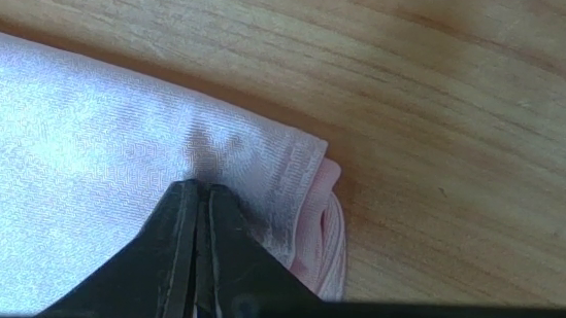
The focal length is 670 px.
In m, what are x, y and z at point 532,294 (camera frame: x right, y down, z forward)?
(0.053, 0.029, 0.152)

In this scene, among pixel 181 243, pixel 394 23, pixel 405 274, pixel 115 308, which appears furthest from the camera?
pixel 405 274

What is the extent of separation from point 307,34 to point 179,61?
0.029 metres

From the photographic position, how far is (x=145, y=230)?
0.114 meters

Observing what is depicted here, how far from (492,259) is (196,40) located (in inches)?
3.12

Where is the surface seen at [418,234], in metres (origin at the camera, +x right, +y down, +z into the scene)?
(0.029, 0.016, 0.151)

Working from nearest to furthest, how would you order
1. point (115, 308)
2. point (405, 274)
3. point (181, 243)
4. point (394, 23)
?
1. point (115, 308)
2. point (181, 243)
3. point (394, 23)
4. point (405, 274)

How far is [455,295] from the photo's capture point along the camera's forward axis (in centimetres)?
15.5

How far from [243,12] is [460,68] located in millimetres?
45

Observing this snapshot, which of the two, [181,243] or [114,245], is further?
[114,245]

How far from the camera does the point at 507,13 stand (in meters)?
0.131

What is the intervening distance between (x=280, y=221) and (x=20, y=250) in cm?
6.7

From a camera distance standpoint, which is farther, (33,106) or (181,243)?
(33,106)

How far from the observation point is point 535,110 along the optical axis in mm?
137

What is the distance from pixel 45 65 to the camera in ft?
0.476

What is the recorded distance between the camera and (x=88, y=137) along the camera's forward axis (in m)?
0.147

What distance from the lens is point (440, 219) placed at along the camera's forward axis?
5.87 inches

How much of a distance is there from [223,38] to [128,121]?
0.028 metres

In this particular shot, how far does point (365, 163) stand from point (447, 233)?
0.076 ft

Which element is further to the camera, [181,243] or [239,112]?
[239,112]

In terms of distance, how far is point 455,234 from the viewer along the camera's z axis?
150 mm

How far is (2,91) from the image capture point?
0.146m

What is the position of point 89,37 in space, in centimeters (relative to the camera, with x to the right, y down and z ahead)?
(-4.5, -2.8, 14.8)
